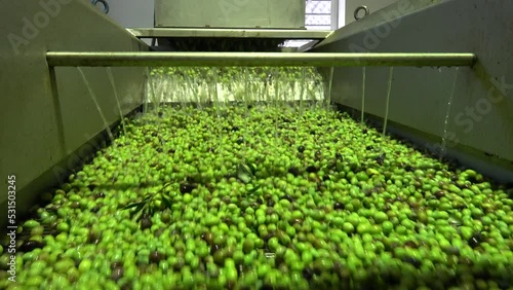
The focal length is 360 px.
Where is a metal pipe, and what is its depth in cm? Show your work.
Location: (255, 58)
Edges: (46, 58), (474, 61)
Size in the image = sqrt((474 - 46)^2 + (61 - 58)^2) = 428 px
True size ≈ 85.0 cm
Depth = focal length * true size / size in the image = 360 * 85.0 / 428 = 71.5 cm
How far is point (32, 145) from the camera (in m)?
0.656
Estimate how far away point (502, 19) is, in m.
0.732
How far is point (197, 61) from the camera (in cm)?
70.5
